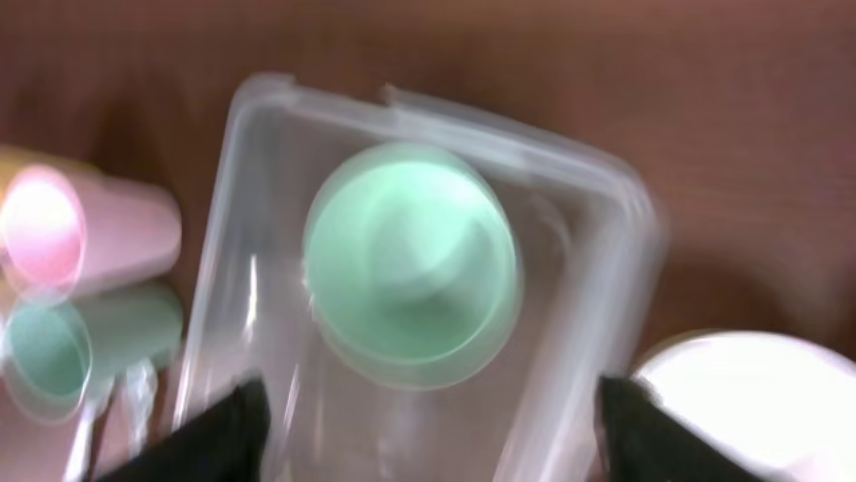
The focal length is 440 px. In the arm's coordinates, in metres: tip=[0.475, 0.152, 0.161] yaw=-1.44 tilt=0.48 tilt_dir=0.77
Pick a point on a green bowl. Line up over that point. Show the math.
Green bowl: at (415, 276)
Where the gripper would land: (510, 285)
Error right in the image ≈ -0.056 m
Error up in the image ≈ 0.003 m
Image right, in the arm's axes = (cos(yaw), sin(yaw)) = (cos(-1.44), sin(-1.44)) = (0.130, -0.991)
Image up, in the arm's axes = (-sin(yaw), cos(yaw)) = (0.991, 0.130)
Move = error right × image right + error up × image up = -0.056 × (0.130, -0.991) + 0.003 × (0.991, 0.130) = (-0.004, 0.056) m
Goal = tip + move = (0.475, 0.152) + (-0.004, 0.056) = (0.471, 0.208) m
Length of the move = √((-0.004)² + 0.056²) = 0.056 m
Already lined up (within 0.02 m)? 0.056 ≥ 0.02, so no
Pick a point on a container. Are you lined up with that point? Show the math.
Container: at (500, 427)
Where the gripper would land: (510, 285)
Error right in the image ≈ -0.005 m
Error up in the image ≈ -0.089 m
Image right, in the arm's axes = (cos(yaw), sin(yaw)) = (cos(-1.44), sin(-1.44)) = (0.130, -0.991)
Image up, in the arm's axes = (-sin(yaw), cos(yaw)) = (0.991, 0.130)
Move = error right × image right + error up × image up = -0.005 × (0.130, -0.991) + (-0.089) × (0.991, 0.130) = (-0.089, -0.007) m
Goal = tip + move = (0.475, 0.152) + (-0.089, -0.007) = (0.386, 0.145) m
Length of the move = √((-0.089)² + (-0.007)²) = 0.089 m
Lined up (within 0.02 m)? 0.089 ≥ 0.02, so no
